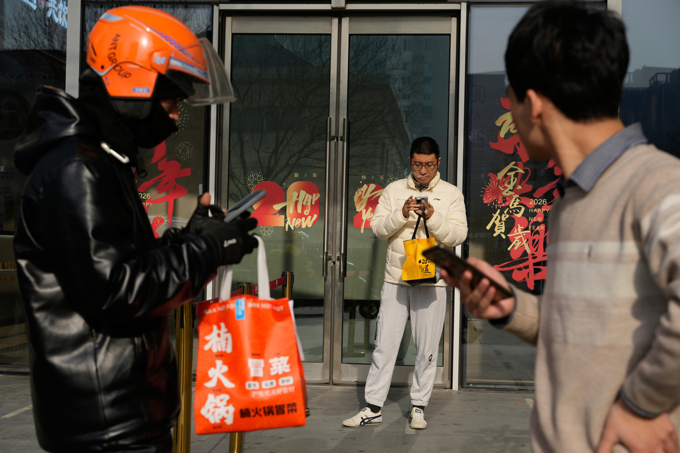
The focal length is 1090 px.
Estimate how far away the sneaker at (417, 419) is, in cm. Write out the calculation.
Edge pixels: (418, 407), (418, 429)
True size across the view ≈ 13.4 cm
Size in the image = 429 − 407 = 22 px
Distance from the camera = focal length × true size ÷ size in the image = 1090 × 13.4 ÷ 22 = 663.9 cm
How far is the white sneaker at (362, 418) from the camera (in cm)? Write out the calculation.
Edge pixels: (342, 421), (382, 417)
True size across the view ≈ 24.0 cm
Size in the image = √((382 − 342)² + (421 − 417)²) = 40 px
Distance from the camera = focal length × true size ÷ size in the image = 1090 × 24.0 ÷ 40 = 654.0 cm
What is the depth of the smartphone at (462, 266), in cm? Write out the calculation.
Edge pixels: (426, 249), (508, 298)
True size across the view ≈ 17.1 cm
Size in the image = √((508 − 426)² + (298 − 249)²) = 96 px
Distance from the camera = focal length × true size ÷ size in the image = 1090 × 17.1 ÷ 96 = 194.2 cm
